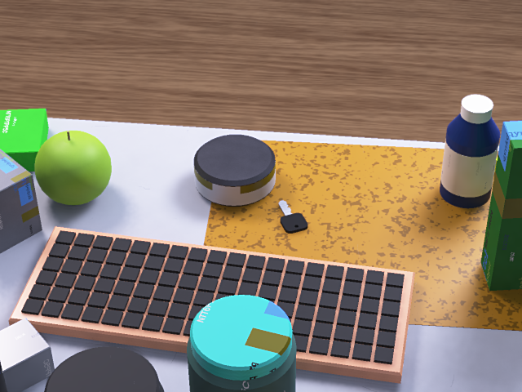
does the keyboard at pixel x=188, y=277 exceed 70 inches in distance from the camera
no
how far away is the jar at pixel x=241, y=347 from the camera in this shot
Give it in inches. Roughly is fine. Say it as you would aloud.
thirty-four inches
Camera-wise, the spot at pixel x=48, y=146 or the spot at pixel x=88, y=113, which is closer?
the spot at pixel x=48, y=146
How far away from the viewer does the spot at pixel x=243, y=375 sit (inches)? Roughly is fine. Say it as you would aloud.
thirty-three inches
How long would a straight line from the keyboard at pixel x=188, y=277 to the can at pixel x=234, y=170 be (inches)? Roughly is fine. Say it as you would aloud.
six inches
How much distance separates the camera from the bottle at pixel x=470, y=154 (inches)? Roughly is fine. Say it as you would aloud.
forty-four inches
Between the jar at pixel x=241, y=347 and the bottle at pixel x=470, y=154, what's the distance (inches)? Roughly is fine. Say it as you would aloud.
fifteen inches
